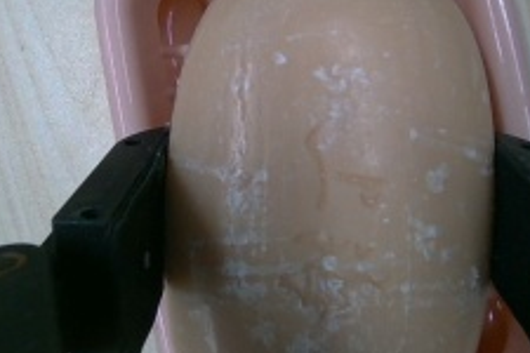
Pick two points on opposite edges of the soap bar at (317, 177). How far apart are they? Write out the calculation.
True span ~ 5.0 cm
Edge pixels: (168, 177), (491, 177)
Span in pixels = 491 - 168 = 323 px
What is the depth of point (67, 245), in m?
0.064
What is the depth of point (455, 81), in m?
0.077
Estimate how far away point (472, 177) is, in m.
0.076
